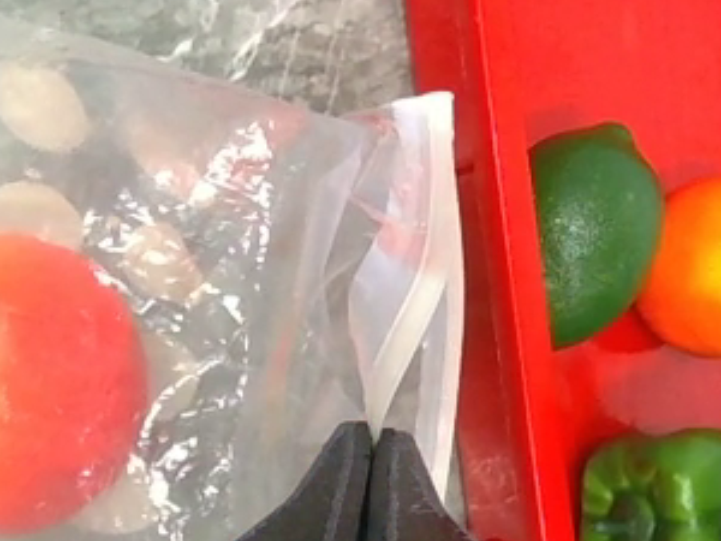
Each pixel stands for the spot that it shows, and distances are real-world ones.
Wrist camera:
The direct distance between the spot at pixel [193, 145] and the spot at pixel [176, 241] works out to 3.4cm.
The spot at pixel [477, 155] and the spot at pixel [8, 6] are 15.6cm apart.
The spot at pixel [282, 340] and the spot at pixel [82, 232] are 7.7cm apart.
The camera is separated from the spot at pixel [325, 244] by 34.7cm.
The camera's distance to the spot at pixel [176, 241] comes out to 32.7cm.
The distance from the camera to the spot at pixel [82, 232] is 31.5cm.
